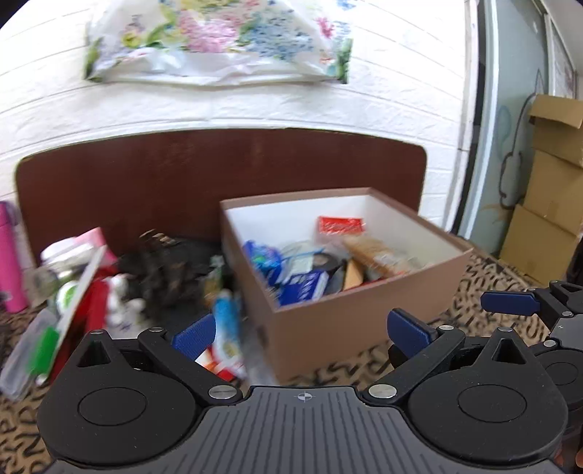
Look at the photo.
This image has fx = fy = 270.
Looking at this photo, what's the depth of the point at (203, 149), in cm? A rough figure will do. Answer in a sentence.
The depth is 39cm.

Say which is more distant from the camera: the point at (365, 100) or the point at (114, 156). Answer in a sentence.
I'd go with the point at (365, 100).

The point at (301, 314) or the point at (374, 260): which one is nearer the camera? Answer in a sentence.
That's the point at (301, 314).

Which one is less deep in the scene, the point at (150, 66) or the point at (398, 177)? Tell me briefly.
Going with the point at (150, 66).

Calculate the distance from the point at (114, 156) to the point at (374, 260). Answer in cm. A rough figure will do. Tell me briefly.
Around 43cm, point to point.

